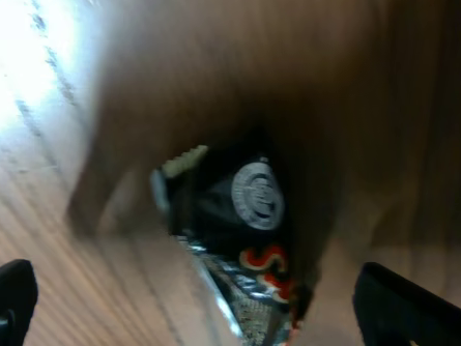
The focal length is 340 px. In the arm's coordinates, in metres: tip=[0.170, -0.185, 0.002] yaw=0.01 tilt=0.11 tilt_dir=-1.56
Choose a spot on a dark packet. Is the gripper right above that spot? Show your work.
Dark packet: at (243, 213)
Going straight down, the gripper lands at: (188, 236)
Offset right in the picture ≈ 0.012 m
Offset up in the picture ≈ 0.030 m
Picture right, in the arm's axes = (cos(yaw), sin(yaw)) = (cos(0.01), sin(0.01)) = (1.000, 0.010)
Picture up, in the arm's axes = (-sin(yaw), cos(yaw)) = (-0.010, 1.000)
Move = offset right × picture right + offset up × picture up = 0.012 × (1.000, 0.010) + 0.030 × (-0.010, 1.000) = (0.012, 0.030) m
Target = tip + move = (0.170, -0.185) + (0.012, 0.030) = (0.182, -0.155) m
Length of the move = √(0.012² + 0.030²) = 0.032 m
Lined up (within 0.02 m)? 0.032 ≥ 0.02, so no
